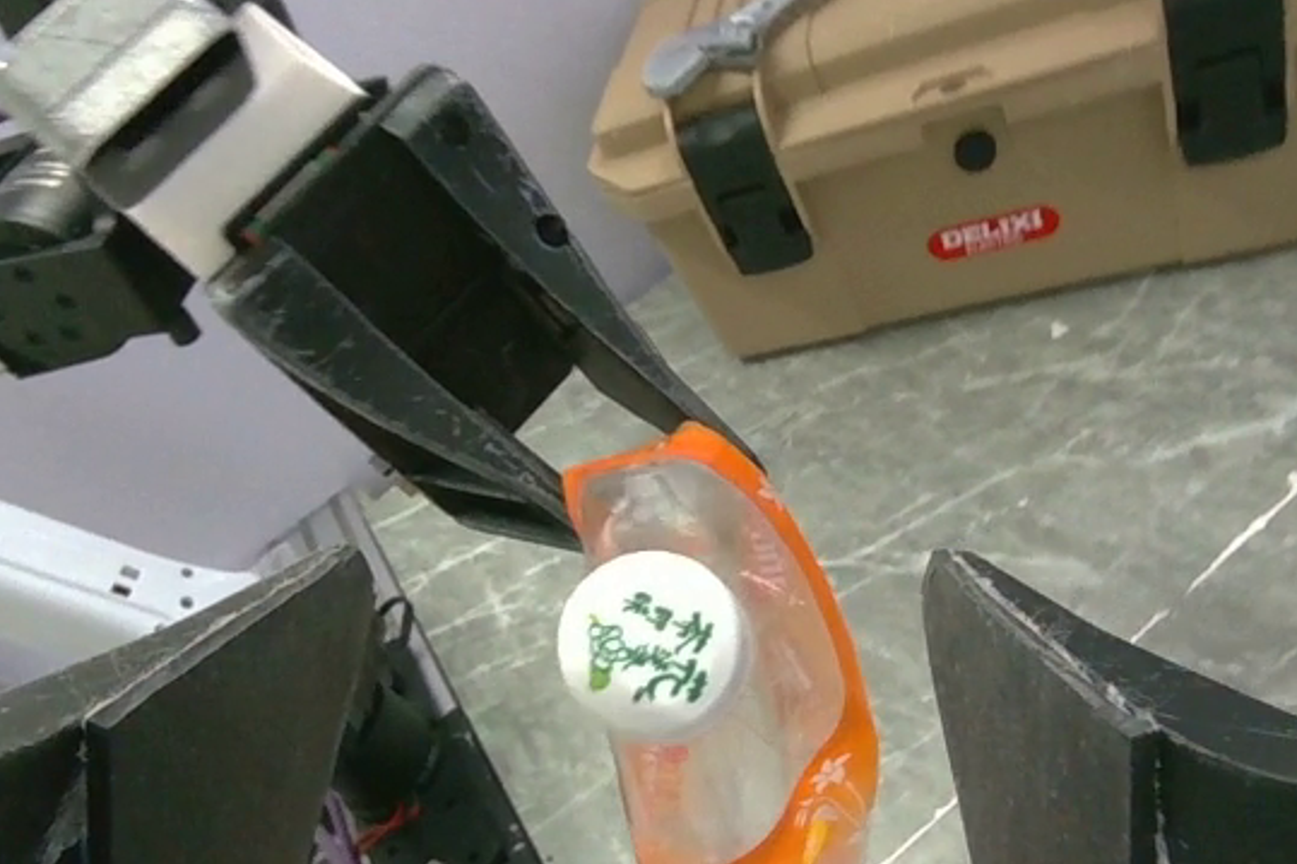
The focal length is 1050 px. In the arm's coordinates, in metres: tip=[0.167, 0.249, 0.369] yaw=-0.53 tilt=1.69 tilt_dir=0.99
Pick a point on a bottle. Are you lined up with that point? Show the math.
Bottle: at (708, 660)
Where the gripper would land if lowered straight down: (706, 651)
Offset right in the picture ≈ -0.001 m
Offset up in the picture ≈ -0.001 m
Picture right, in the arm's axes = (cos(yaw), sin(yaw)) = (cos(-0.53), sin(-0.53)) = (0.863, -0.506)
Picture up, in the arm's axes = (-sin(yaw), cos(yaw)) = (0.506, 0.863)
Move = offset right × picture right + offset up × picture up = -0.001 × (0.863, -0.506) + (-0.001) × (0.506, 0.863) = (-0.001, 0.000) m
Target = tip + move = (0.167, 0.249) + (-0.001, 0.000) = (0.166, 0.249) m
Length of the move = √((-0.001)² + 0.000²) = 0.001 m
Lined up (within 0.02 m)? 0.001 < 0.02, so yes
